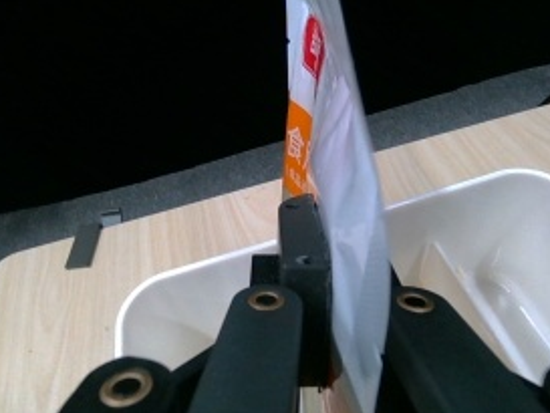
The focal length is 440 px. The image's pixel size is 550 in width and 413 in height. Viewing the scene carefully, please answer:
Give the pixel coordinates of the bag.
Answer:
(339, 146)

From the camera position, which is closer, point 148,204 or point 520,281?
point 520,281

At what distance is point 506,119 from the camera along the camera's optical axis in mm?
390

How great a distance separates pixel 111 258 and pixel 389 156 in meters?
0.252

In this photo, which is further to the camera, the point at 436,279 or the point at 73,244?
the point at 73,244

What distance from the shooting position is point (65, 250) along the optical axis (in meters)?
0.373

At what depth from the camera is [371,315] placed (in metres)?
0.071

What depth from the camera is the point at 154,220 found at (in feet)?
1.254

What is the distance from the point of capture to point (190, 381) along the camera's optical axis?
6.4 cm

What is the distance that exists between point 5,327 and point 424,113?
3.867ft

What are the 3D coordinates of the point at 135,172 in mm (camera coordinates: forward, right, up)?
(1090, -348, 86)

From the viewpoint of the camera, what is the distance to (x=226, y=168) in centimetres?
115.4

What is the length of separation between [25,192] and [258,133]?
0.602 metres

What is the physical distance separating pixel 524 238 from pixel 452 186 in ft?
0.211

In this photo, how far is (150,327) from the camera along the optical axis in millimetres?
229

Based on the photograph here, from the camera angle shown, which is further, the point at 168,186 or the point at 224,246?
the point at 168,186

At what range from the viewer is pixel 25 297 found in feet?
1.141

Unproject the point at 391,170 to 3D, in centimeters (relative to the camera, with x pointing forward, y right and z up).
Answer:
(37.2, 9.9, 3.1)
